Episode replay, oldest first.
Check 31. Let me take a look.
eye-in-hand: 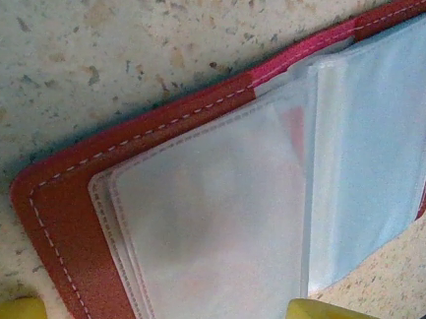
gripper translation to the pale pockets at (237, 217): 19 mm to the right, 17 mm up and 18 mm forward
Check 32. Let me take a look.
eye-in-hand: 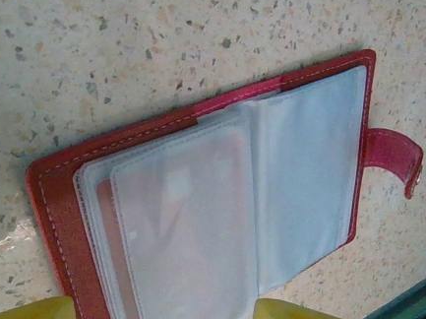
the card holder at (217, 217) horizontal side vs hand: right
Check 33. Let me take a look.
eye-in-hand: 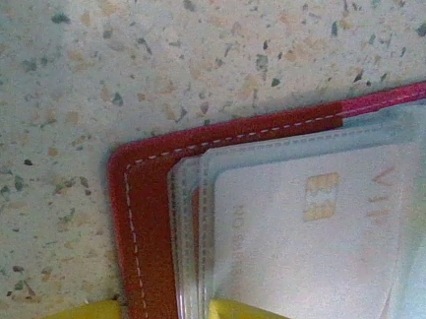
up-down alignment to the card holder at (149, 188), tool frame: 34 mm up
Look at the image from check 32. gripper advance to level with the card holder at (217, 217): 50 mm
